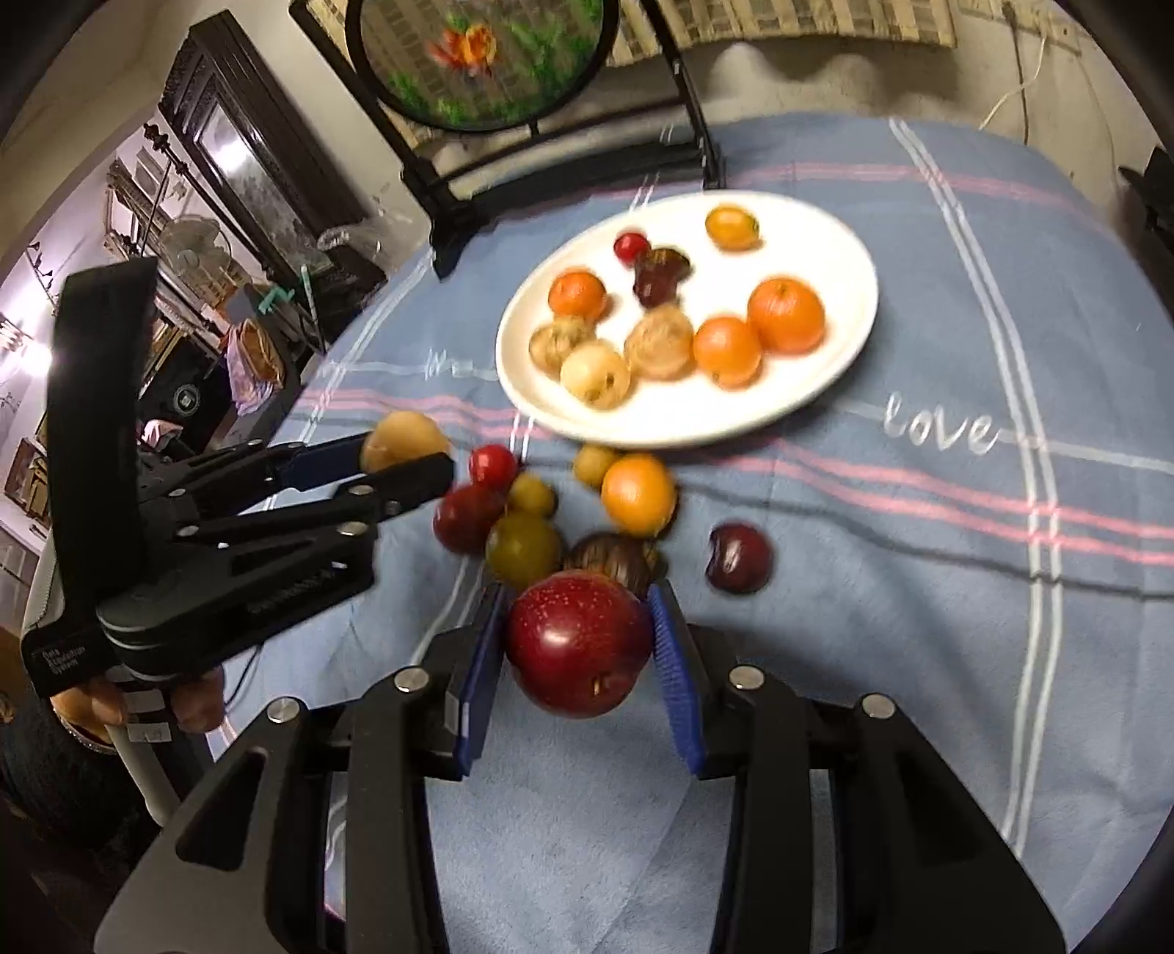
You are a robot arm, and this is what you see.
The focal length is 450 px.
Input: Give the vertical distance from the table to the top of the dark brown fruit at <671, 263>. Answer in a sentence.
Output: It reaches 2.3 cm.
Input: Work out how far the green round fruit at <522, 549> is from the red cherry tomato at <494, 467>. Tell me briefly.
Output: Best guess: 6.6 cm.
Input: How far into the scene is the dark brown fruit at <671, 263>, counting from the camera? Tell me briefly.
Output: 29.4 cm, roughly.
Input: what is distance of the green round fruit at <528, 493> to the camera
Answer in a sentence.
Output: I'd say 24.5 cm.
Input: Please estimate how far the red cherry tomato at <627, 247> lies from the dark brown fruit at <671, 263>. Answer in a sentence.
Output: They're about 4.5 cm apart.
